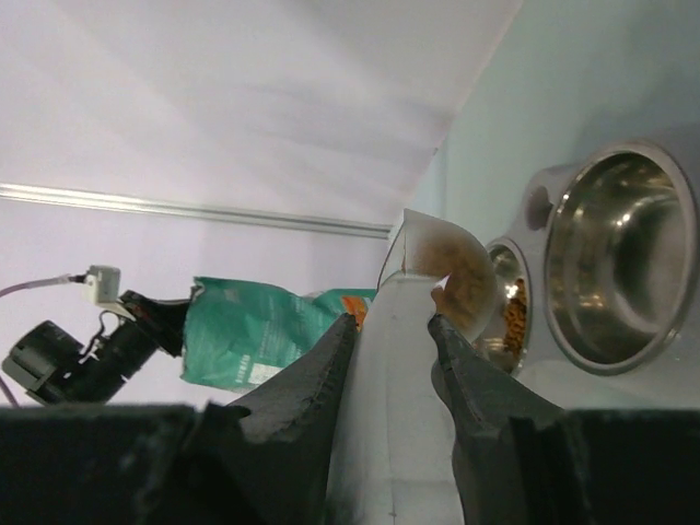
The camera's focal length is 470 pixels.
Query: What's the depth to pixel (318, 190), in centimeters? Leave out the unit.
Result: 106.1
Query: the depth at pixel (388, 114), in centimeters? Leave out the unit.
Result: 77.7
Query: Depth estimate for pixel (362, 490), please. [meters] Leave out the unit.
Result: 0.084
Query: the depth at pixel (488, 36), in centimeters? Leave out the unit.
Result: 59.9
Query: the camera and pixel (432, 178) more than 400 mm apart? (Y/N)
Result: Y
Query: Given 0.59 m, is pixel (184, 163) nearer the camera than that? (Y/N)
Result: N
